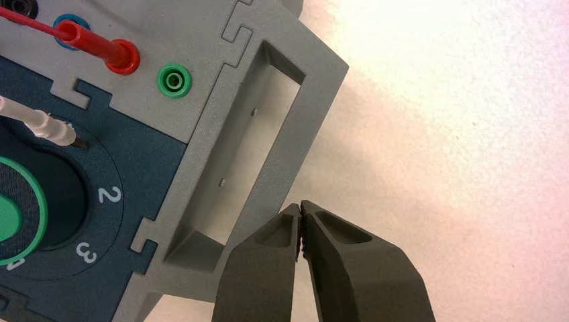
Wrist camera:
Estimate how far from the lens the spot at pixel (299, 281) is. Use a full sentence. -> In this image, the depth of the spot at pixel (299, 281) is roughly 0.215 meters.
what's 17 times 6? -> 102
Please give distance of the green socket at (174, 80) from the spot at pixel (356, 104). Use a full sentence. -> The straight-line distance between the green socket at (174, 80) and the spot at pixel (356, 104) is 0.128 meters.
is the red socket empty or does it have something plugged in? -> It has a red plug in it.
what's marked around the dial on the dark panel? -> White numbers along a thin curved line
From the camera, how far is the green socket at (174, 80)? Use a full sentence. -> Seen from the camera, the green socket at (174, 80) lies at a depth of 0.125 meters.
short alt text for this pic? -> Gripper beside a grey panel with sockets and a round dial
